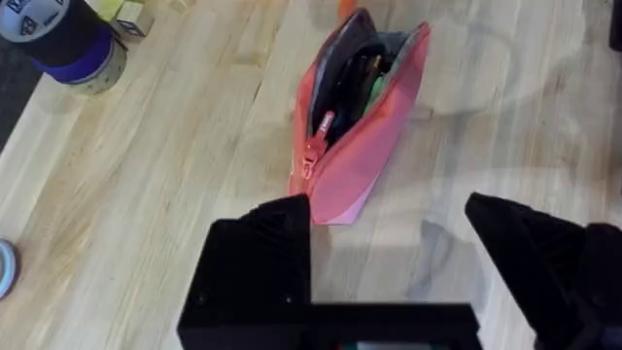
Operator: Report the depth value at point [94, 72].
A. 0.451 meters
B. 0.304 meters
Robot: A
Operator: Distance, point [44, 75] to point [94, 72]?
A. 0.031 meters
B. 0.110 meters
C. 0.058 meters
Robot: B
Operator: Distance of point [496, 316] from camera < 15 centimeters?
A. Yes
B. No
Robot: B
